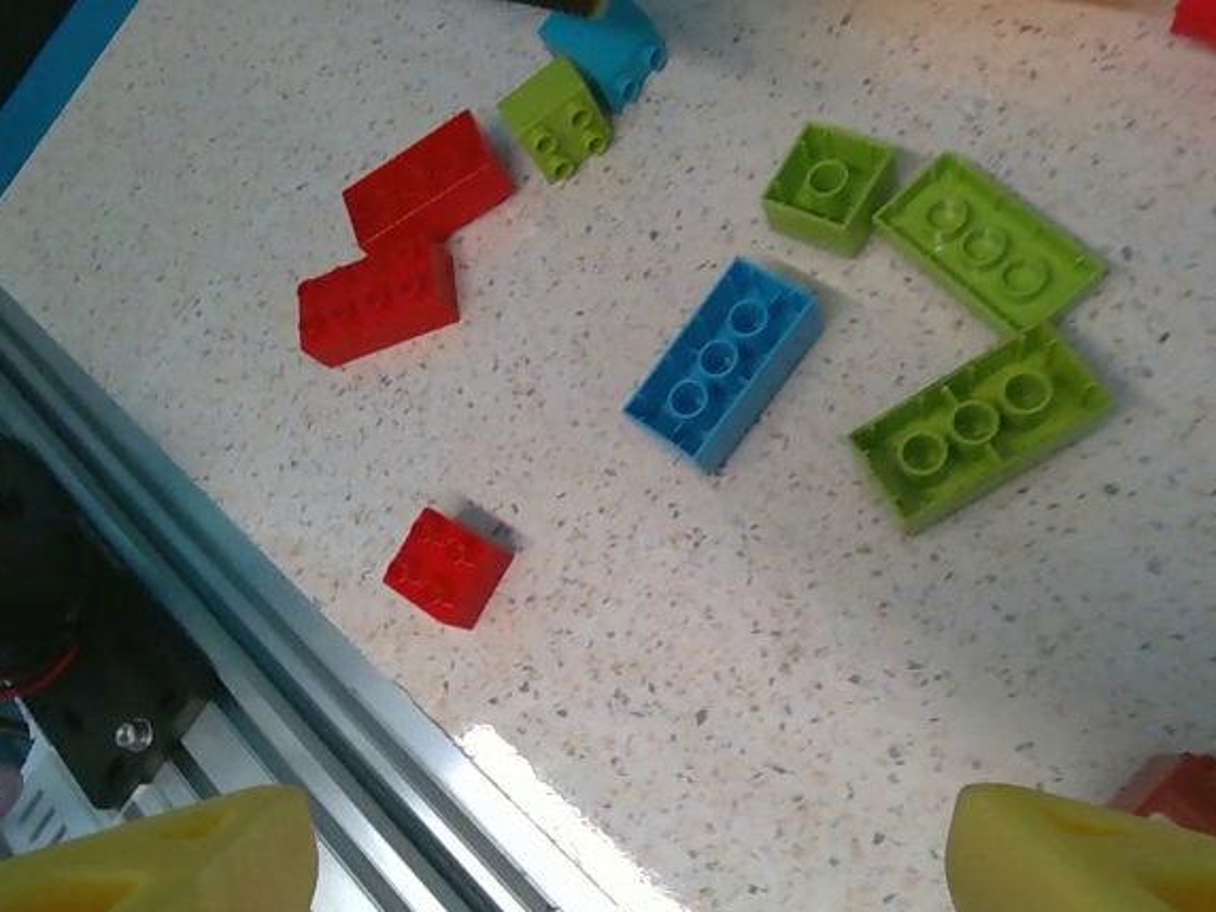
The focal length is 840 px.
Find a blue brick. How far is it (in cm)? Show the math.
Position in the image: (757, 324)
Edges: (669, 442), (787, 283)
Apparent size = sqrt((787 - 669)**2 + (442 - 283)**2) = 198 px
Real size ~ 6.4 cm
Depth = focal length * real size / apparent size = 840 * 6.4 / 198 = 27.2 cm
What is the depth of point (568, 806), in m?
0.27
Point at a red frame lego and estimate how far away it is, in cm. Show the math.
Position in the image: (447, 568)
Edges: (403, 545), (490, 594)
Apparent size = sqrt((490 - 403)**2 + (594 - 545)**2) = 100 px
Real size ~ 3.5 cm
Depth = focal length * real size / apparent size = 840 * 3.5 / 100 = 29.4 cm
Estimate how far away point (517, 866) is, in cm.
27.2
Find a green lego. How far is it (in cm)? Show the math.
Position in the image: (1004, 413)
Edges: (953, 374), (1013, 475)
Apparent size = sqrt((1013 - 953)**2 + (475 - 374)**2) = 117 px
Real size ~ 3.4 cm
Depth = focal length * real size / apparent size = 840 * 3.4 / 117 = 24.4 cm
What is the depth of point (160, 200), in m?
0.42
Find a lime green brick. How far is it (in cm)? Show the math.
Position in the image: (555, 117)
Edges: (530, 80), (586, 157)
Apparent size = sqrt((586 - 530)**2 + (157 - 80)**2) = 95 px
Real size ~ 3.4 cm
Depth = focal length * real size / apparent size = 840 * 3.4 / 95 = 30.1 cm
